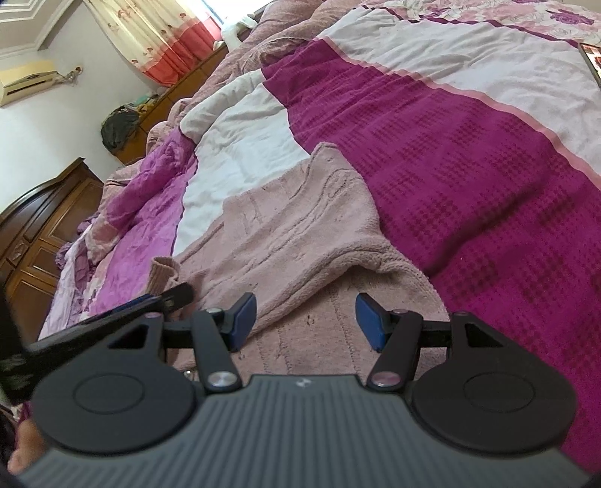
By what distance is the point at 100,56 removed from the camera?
184.5 centimetres

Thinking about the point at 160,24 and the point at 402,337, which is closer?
the point at 402,337

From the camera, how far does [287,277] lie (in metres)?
0.226

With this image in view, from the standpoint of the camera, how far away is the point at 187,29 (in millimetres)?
1818

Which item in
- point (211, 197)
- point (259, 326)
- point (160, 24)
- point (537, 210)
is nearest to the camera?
point (537, 210)

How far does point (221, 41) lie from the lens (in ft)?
6.274

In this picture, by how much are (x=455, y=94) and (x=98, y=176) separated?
99.74 inches

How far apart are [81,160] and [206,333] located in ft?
8.097

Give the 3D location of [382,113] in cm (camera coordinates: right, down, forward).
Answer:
(9.6, -14.8, 31.7)

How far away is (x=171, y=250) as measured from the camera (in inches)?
18.00

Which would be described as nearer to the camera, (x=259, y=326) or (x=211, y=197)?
(x=259, y=326)

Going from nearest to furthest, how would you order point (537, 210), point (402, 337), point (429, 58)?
point (402, 337)
point (537, 210)
point (429, 58)

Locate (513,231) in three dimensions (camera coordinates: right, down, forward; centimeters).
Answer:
(13.9, 0.0, 14.9)

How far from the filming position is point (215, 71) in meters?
1.009

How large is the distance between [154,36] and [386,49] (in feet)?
8.292

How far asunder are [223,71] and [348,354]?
3.757 feet

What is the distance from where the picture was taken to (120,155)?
2.188 meters

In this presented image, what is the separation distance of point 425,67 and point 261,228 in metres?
0.313

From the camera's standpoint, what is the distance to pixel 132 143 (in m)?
2.160

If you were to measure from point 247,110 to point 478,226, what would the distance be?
586mm

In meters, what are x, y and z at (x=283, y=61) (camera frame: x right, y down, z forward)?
(-0.055, -0.438, 0.622)

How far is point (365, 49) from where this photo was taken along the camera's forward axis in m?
0.478

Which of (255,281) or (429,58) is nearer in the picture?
(255,281)
